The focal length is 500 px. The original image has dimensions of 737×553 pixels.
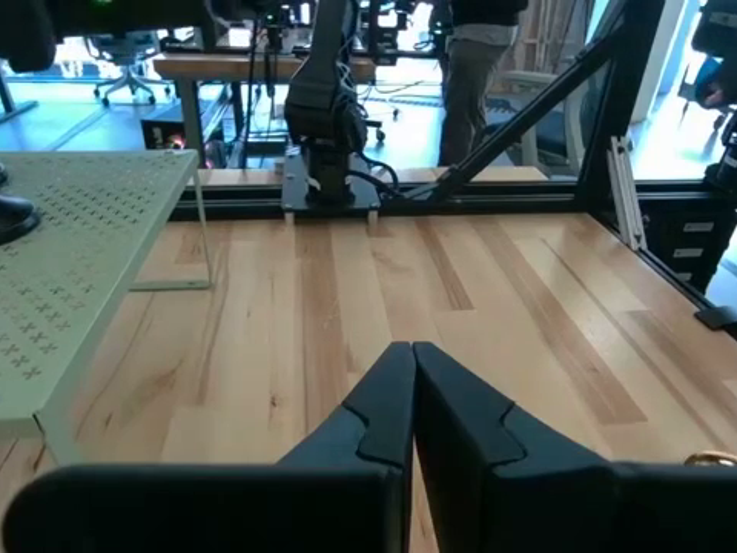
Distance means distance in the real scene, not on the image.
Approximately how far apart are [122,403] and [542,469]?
15.74 inches

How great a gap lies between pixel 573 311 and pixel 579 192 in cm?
26.9

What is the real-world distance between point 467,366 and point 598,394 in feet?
0.353

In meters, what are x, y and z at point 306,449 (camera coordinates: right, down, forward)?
(-0.008, 0.022, 0.062)

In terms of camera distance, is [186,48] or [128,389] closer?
[128,389]

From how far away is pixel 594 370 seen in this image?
1.411 ft

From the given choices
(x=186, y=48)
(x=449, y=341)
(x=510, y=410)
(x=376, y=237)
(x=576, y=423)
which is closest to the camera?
(x=510, y=410)

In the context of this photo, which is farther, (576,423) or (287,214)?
(287,214)

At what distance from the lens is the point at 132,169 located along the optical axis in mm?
418

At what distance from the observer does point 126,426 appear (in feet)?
1.201

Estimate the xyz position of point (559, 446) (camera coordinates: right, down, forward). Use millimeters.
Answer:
(24, 21, 62)

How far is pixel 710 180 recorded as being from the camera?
0.769 metres

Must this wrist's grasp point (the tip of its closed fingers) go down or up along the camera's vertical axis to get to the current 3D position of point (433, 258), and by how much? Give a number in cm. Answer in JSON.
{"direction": "up", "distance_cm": 4.1}

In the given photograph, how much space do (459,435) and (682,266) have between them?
853mm

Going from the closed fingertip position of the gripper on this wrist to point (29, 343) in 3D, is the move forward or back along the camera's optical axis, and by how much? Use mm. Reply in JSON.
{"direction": "forward", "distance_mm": 115}

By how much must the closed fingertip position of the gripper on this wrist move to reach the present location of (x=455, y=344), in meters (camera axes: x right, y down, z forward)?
(0.070, 0.043, 0.348)

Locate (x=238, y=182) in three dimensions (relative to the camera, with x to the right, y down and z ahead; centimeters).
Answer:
(-20.3, -14.8, 77.9)

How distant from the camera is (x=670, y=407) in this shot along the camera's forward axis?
1.292 feet

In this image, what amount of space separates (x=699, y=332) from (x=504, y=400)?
504 millimetres

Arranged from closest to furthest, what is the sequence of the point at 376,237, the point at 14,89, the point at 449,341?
the point at 449,341 < the point at 376,237 < the point at 14,89

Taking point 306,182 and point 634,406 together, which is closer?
point 634,406

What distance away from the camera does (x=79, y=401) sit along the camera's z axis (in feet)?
1.262

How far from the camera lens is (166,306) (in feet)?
1.634

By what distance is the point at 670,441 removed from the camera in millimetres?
365

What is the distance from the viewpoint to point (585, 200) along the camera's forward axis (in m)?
0.710

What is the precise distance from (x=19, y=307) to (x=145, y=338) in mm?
212

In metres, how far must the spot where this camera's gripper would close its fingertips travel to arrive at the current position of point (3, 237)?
0.309
